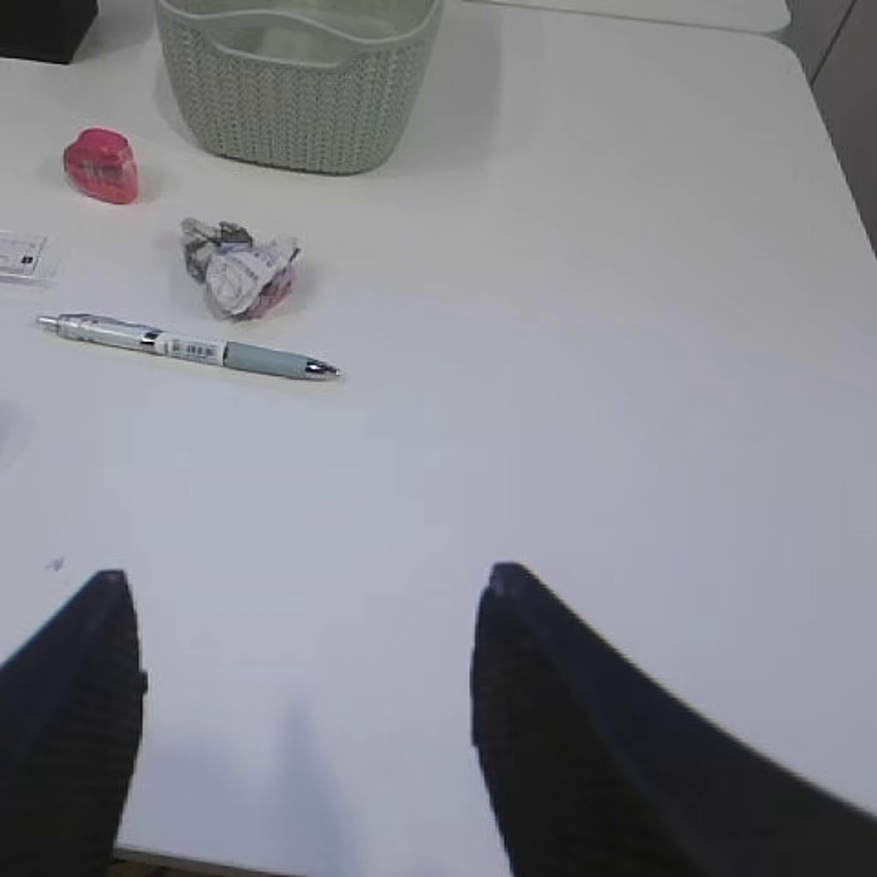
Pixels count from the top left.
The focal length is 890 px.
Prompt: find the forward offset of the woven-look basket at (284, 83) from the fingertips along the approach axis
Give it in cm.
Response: That'd be 39.9 cm.

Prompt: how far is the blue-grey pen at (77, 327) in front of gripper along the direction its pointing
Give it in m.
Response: Still 0.312 m.

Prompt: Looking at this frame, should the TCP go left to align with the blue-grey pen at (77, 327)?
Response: yes

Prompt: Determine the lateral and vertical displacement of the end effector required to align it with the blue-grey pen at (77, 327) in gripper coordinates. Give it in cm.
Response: Move 10.3 cm to the left and 7.2 cm down.

